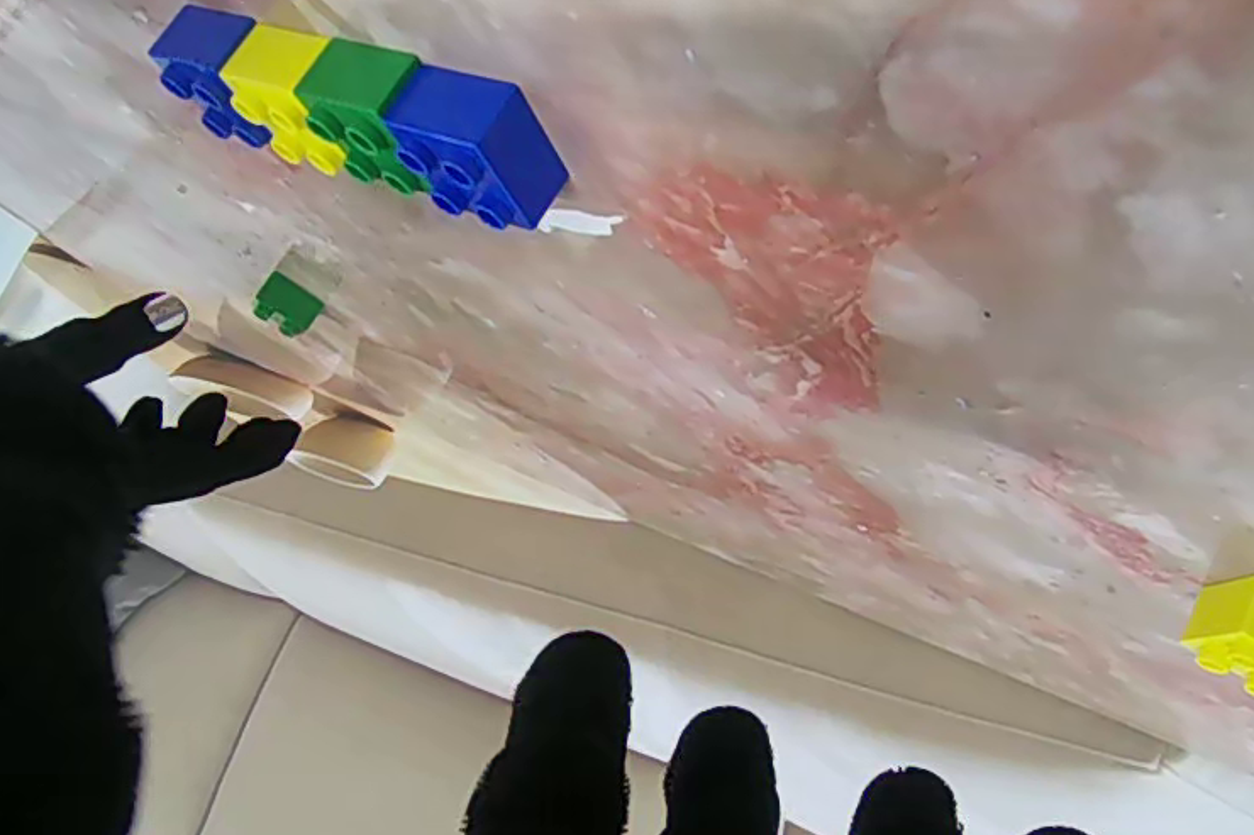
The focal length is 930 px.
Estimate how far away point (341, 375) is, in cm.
60.6
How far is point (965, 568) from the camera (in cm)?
36.4
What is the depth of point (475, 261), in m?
0.322
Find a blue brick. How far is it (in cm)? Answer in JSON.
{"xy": [460, 116], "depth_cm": 21.6}
